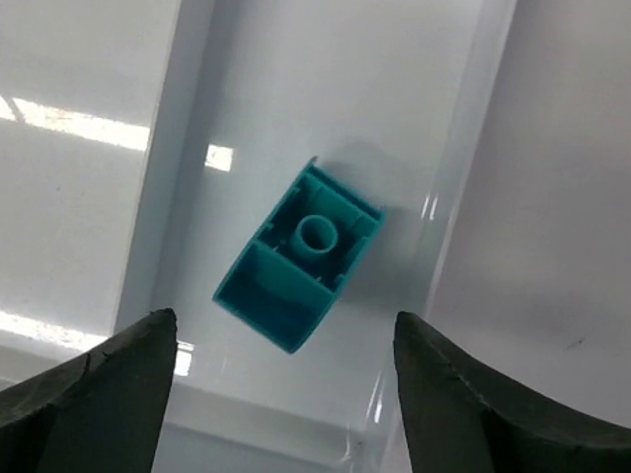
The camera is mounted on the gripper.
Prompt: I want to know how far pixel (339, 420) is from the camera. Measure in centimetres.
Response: Around 22.1 centimeters.

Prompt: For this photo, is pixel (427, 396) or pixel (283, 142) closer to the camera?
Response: Pixel (427, 396).

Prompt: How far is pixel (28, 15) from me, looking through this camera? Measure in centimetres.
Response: Around 20.5 centimeters.

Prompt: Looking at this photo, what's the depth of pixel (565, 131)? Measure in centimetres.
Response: Around 20.7 centimeters.

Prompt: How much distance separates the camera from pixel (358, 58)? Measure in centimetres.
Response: Around 20.4 centimeters.

